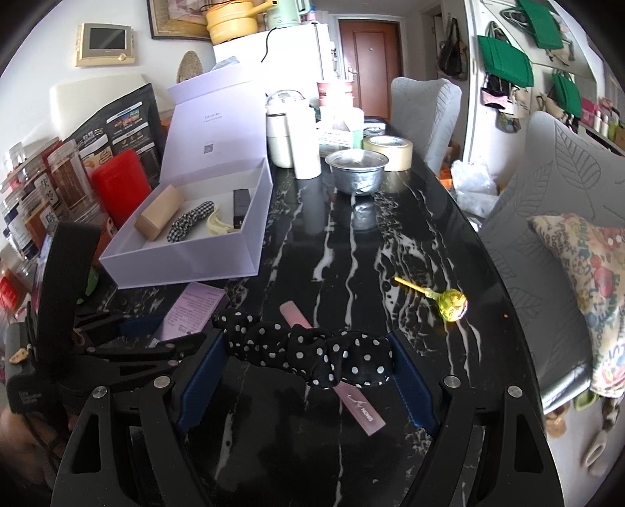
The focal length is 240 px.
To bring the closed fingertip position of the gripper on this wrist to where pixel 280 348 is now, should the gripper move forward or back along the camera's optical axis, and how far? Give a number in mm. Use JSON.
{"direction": "back", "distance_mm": 28}

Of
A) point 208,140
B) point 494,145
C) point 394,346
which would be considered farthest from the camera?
point 494,145

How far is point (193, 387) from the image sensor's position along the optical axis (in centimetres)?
6.9

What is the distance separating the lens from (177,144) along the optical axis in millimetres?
390

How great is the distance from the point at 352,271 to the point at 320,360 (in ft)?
0.527

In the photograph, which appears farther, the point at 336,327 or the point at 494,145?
the point at 494,145

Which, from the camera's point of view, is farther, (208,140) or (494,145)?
(494,145)

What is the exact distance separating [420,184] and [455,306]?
0.282 meters

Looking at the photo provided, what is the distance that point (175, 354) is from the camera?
14.4 centimetres

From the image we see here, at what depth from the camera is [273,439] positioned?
5.45 inches

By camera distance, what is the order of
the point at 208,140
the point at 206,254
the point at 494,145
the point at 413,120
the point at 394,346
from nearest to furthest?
the point at 394,346 → the point at 206,254 → the point at 208,140 → the point at 413,120 → the point at 494,145

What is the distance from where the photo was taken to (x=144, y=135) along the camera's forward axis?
35.0 cm

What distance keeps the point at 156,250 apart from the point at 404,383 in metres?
0.260

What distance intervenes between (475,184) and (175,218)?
1964 millimetres

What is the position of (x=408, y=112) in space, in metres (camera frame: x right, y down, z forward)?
(0.331, -0.503, 0.617)

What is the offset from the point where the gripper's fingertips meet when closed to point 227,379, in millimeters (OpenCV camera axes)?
(-67, 57, 47)

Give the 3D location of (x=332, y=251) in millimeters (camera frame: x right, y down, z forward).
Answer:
(28, -17, 272)

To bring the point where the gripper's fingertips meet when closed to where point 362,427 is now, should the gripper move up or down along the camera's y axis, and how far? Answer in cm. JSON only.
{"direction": "down", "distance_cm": 7.6}

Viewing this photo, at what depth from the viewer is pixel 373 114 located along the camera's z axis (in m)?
3.152

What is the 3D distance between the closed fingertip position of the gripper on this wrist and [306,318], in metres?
0.084

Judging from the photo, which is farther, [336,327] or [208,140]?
[208,140]

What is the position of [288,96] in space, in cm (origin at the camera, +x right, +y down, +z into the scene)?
(-3.5, -31.0, 36.0)

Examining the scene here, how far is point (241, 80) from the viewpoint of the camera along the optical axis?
0.390m

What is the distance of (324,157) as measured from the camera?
19.42 inches

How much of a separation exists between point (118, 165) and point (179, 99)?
0.815ft

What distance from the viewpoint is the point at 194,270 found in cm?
25.0

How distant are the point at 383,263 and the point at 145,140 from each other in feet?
1.619
